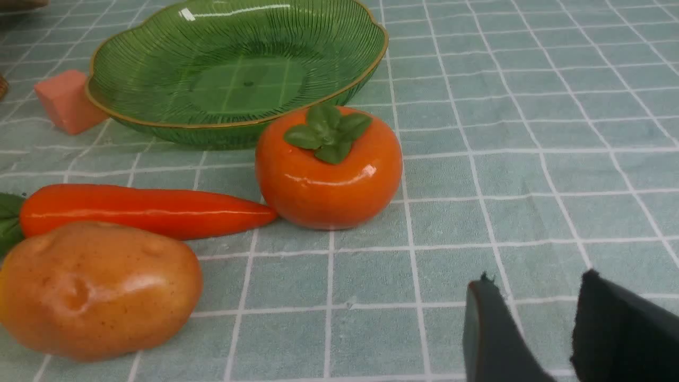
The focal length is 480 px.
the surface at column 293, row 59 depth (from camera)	18 inches
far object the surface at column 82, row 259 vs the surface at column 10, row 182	the surface at column 10, row 182
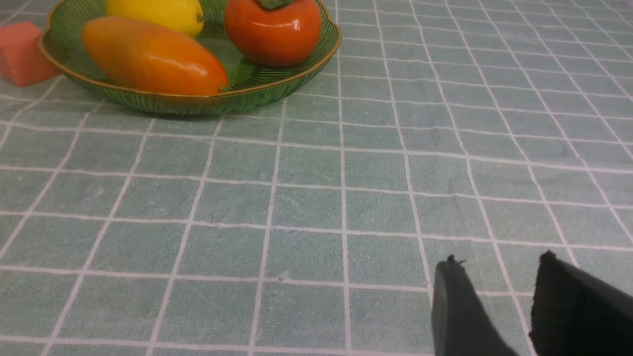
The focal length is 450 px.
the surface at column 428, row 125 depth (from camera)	15 inches
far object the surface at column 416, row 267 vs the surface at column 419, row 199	the surface at column 419, row 199
